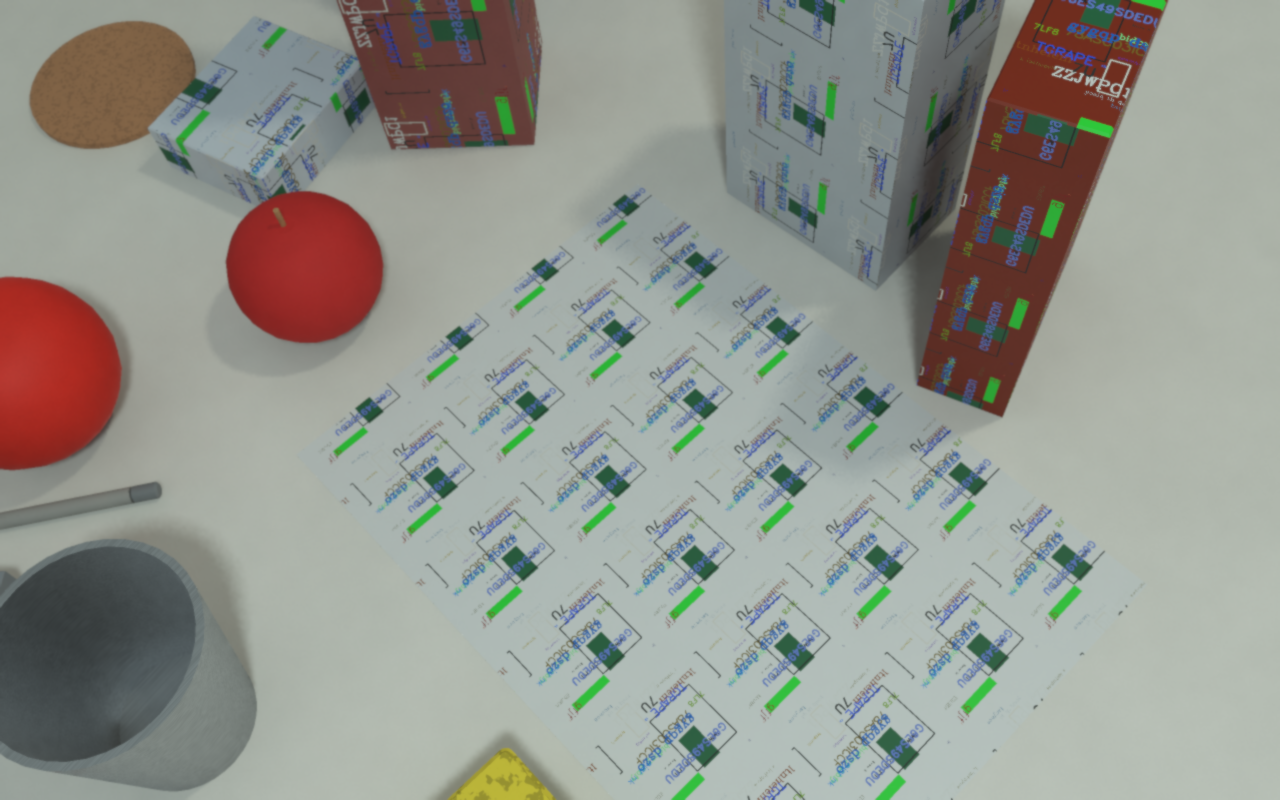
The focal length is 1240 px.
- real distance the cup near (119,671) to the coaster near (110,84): 33.9 centimeters
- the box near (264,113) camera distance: 61.5 centimeters
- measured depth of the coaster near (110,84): 67.0 centimeters
